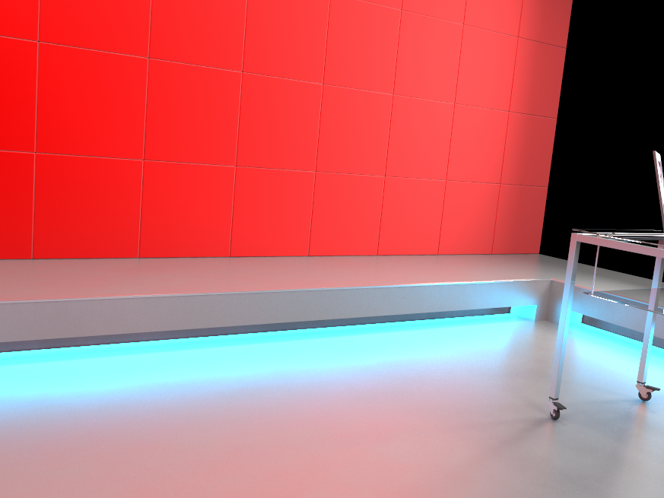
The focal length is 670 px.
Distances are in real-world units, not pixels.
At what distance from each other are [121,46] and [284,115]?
93 cm

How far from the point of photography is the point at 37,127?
3102 millimetres

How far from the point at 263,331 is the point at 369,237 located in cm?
121

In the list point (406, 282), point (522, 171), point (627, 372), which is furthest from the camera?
point (522, 171)

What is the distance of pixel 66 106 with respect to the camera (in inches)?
124

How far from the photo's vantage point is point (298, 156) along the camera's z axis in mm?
3834

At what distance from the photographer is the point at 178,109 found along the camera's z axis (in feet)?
11.2

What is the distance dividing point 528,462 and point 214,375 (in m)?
1.18

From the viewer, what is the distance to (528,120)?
4745 millimetres

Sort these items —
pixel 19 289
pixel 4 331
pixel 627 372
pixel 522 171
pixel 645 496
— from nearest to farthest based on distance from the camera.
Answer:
pixel 645 496, pixel 4 331, pixel 19 289, pixel 627 372, pixel 522 171

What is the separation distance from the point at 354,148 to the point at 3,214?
76.2 inches

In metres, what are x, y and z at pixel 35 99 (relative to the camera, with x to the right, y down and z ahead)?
(-1.35, -0.68, 3.08)

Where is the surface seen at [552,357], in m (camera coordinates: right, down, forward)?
(1.05, 0.52, 3.22)

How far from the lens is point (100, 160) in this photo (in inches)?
129

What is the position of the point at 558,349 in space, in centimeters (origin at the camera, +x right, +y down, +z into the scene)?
(81, 36, 240)

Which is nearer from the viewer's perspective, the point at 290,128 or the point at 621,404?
the point at 621,404

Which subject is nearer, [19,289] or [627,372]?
[19,289]

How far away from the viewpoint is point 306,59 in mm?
3757

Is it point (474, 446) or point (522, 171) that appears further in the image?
point (522, 171)

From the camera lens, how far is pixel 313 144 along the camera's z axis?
12.7ft

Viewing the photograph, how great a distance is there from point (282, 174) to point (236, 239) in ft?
1.48

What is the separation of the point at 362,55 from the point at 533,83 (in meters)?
1.45

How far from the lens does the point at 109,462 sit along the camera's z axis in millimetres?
1835
